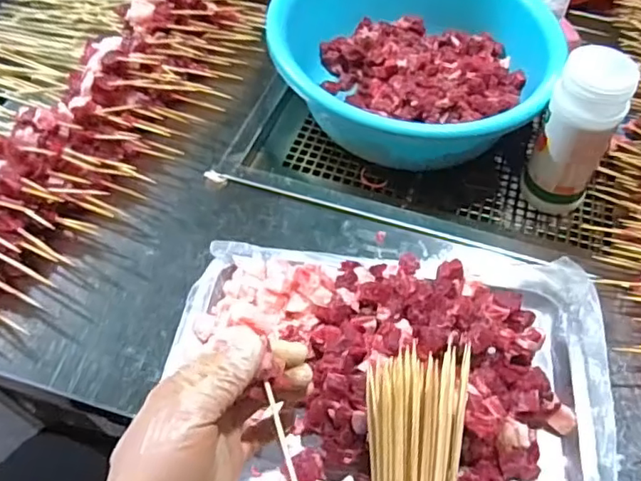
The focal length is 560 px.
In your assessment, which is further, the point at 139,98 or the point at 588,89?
the point at 139,98

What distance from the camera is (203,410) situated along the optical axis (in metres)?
0.30

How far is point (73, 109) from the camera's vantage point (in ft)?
1.77

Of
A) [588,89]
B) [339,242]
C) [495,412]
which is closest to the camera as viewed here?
[495,412]

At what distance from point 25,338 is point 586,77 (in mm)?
489

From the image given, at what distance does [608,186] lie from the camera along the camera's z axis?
56.1 cm

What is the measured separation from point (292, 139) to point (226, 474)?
1.218ft

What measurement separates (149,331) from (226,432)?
0.522ft

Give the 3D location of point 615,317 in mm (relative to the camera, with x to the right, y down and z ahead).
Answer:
(253, 66, 457)

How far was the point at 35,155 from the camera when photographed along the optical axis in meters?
0.52

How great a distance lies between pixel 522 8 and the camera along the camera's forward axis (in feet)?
1.87

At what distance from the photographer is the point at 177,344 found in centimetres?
44.0

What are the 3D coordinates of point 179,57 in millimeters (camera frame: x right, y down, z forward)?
(-146, -197, 618)

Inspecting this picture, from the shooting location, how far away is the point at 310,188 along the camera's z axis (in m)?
0.54

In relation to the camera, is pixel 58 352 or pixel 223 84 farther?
pixel 223 84

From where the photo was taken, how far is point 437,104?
0.55m

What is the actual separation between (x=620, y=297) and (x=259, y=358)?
0.33 meters

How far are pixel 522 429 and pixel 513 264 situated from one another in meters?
0.15

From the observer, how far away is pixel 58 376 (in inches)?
17.75

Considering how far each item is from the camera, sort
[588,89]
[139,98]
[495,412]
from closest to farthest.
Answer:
[495,412], [588,89], [139,98]

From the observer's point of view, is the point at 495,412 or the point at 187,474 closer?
the point at 187,474

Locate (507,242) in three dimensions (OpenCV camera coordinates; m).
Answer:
(0.172, 0.001, 0.497)

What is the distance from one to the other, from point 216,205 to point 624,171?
0.40 m
